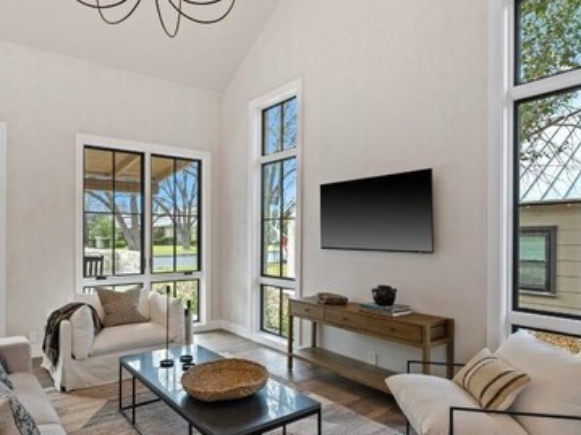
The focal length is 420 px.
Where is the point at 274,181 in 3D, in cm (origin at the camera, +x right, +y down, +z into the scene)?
(-24, -41, 504)

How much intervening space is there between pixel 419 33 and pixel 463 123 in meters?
0.87

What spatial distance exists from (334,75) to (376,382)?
112 inches

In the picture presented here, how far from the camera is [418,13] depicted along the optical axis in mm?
3605

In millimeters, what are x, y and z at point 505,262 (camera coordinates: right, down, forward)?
(1435, 325, 3085)

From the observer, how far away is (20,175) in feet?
13.0

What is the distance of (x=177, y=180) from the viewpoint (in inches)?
209

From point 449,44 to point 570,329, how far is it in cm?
214

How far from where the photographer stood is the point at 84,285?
4.39 meters

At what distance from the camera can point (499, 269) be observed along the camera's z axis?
10.0 ft

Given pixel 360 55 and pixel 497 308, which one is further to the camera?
pixel 360 55

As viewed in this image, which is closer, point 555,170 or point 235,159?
point 555,170

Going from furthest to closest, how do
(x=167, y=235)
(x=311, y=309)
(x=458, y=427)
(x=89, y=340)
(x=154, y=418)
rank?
(x=167, y=235) → (x=311, y=309) → (x=89, y=340) → (x=154, y=418) → (x=458, y=427)

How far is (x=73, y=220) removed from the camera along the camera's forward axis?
432 cm

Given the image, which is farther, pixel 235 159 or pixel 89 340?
pixel 235 159

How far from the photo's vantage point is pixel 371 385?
10.6ft

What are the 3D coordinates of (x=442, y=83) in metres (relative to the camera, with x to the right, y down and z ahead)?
(1.11, -1.00, 3.42)

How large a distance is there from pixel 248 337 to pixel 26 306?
253 cm

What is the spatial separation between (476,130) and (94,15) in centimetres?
368

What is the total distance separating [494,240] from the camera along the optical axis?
3082 millimetres

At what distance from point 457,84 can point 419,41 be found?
0.53 m

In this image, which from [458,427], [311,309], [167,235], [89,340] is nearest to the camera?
[458,427]

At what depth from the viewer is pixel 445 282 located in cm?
332
